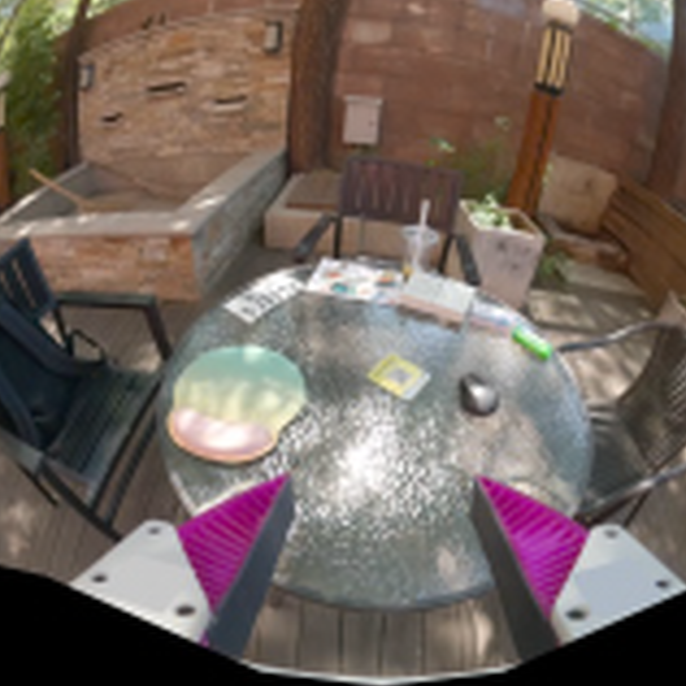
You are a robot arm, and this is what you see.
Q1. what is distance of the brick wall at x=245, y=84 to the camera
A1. 2.73 metres from the camera.

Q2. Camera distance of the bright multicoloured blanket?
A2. I don't see a bright multicoloured blanket.

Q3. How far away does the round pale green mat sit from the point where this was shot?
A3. 0.60 metres.

